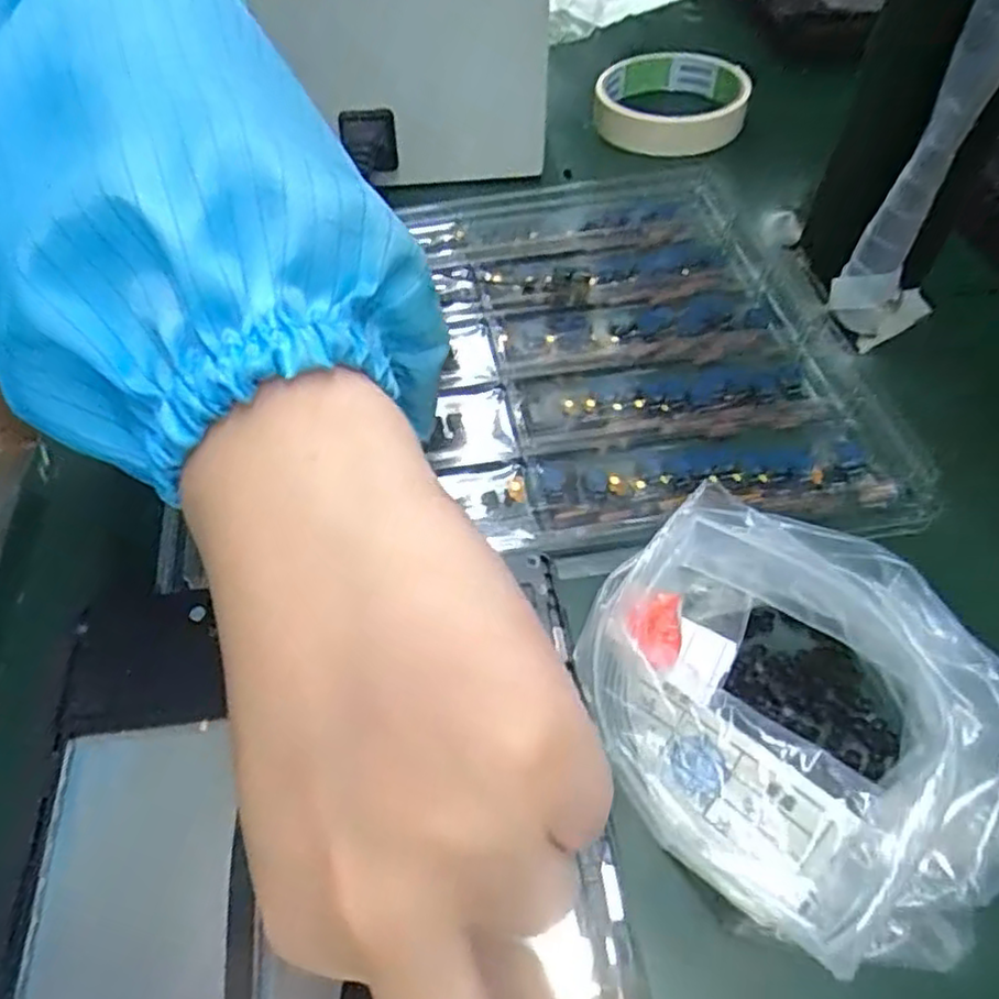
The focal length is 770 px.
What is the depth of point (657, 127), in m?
0.446
